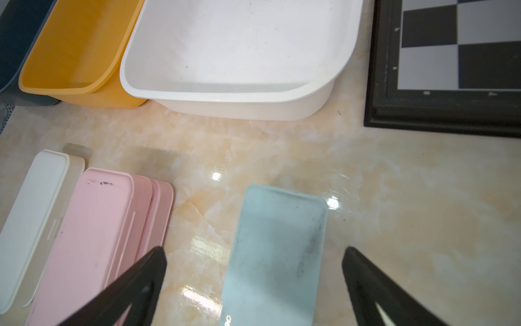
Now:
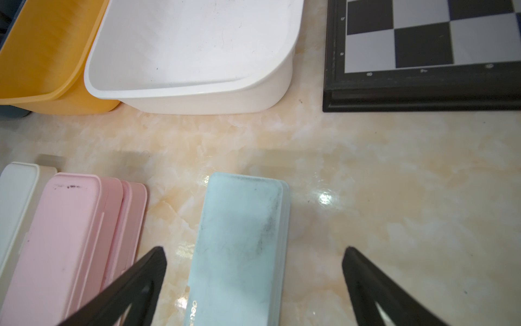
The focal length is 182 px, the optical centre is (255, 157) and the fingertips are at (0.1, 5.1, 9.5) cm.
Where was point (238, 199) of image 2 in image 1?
[277, 216]
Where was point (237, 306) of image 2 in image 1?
out of view
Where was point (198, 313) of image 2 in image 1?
out of view
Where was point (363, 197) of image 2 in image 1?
[406, 222]
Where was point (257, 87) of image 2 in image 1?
[299, 100]
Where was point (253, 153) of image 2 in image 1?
[285, 163]
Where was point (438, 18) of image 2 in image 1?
[512, 37]
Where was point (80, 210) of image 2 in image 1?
[113, 207]
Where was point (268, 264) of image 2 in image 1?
[310, 288]
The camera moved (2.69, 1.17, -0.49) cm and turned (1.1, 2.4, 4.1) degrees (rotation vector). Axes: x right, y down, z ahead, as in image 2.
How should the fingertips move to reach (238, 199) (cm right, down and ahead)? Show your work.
In image 1: (277, 216)
Lens distortion: small
With the camera's turn undone = (277, 216) rotated by (-1.1, -2.4, -4.1) degrees = (274, 218)
Disparity in x = 274 - 238 = 36 px
Pixels from centre = 274 - 255 = 19 px
Depth = (focal length · move right - pixels from centre · move ahead) / disparity = (182 · 2.69 - 19 · (-0.49)) / 36 = (489.58 - (-9.31)) / 36 = 498.89 / 36 = 13.9 cm
Right of the camera ≈ -1.3 cm
Down from the camera ≈ 3.0 cm
From the fingertips = (right, down, depth) - fingertips = (-1.3, 3.0, 13.9) - (0.1, 5.1, 9.5) = (-1.4, -2.1, 4.4) cm
Would the fingertips close on that exact spot? no
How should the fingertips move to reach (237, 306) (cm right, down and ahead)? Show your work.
In image 1: out of view, so can't triangulate
Depth by eye ≈ 12.1 cm
Right of the camera ≈ -1.2 cm
Down from the camera ≈ 9.3 cm
From the fingertips = (right, down, depth) - fingertips = (-1.2, 9.3, 12.1) - (0.1, 5.1, 9.5) = (-1.3, 4.2, 2.6) cm
Would the fingertips close on that exact spot? no
